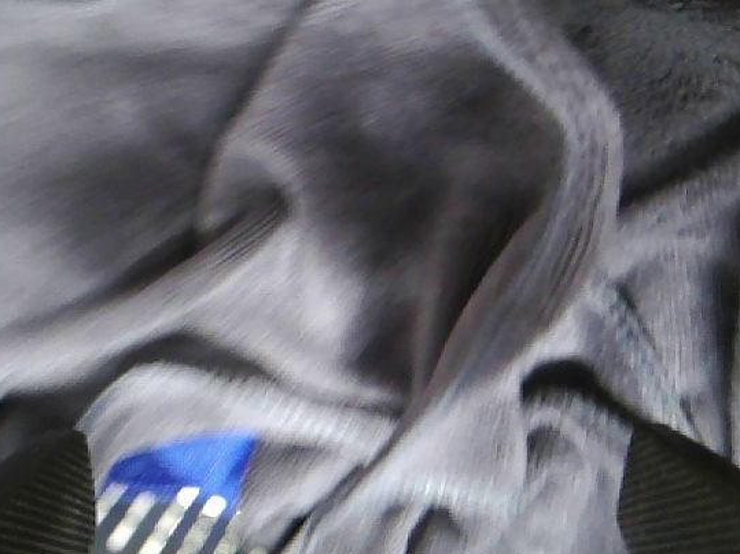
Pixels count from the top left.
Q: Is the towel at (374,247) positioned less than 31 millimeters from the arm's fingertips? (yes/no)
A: no
